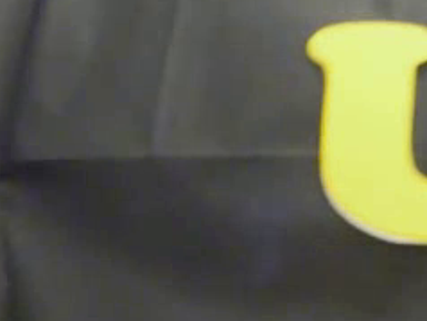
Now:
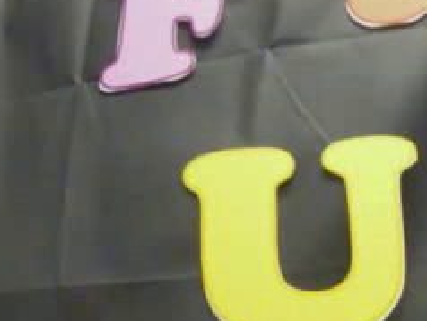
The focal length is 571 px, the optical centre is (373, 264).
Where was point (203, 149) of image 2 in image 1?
[334, 20]
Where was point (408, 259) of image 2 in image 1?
out of view
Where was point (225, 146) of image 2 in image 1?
[359, 18]
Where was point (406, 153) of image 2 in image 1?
out of view
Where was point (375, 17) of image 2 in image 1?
out of view
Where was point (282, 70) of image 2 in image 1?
out of view
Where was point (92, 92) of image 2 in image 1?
out of view
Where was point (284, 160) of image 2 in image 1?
out of view
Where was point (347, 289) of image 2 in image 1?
out of view
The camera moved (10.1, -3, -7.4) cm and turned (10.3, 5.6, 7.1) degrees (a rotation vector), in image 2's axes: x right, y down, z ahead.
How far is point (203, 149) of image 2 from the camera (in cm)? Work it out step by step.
In image 1: (334, 20)
Lens distortion: too large to triangulate
Depth by eye ≈ 87.3 cm
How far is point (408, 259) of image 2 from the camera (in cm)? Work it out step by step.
In image 1: out of view, so can't triangulate
Depth by eye ≈ 82.5 cm
